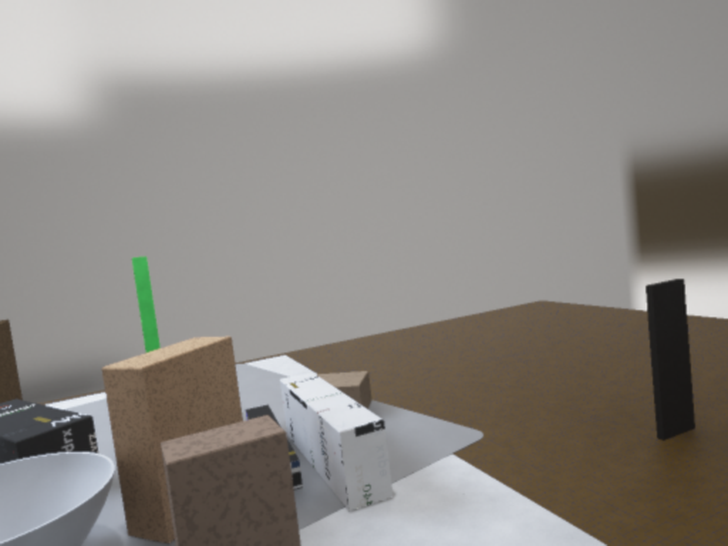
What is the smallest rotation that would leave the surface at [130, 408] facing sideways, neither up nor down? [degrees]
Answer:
0°
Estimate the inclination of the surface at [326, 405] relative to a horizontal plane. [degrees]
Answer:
1°
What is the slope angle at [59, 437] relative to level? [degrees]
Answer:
89°
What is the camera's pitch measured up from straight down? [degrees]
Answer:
86°
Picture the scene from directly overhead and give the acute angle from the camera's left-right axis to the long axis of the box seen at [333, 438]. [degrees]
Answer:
67°
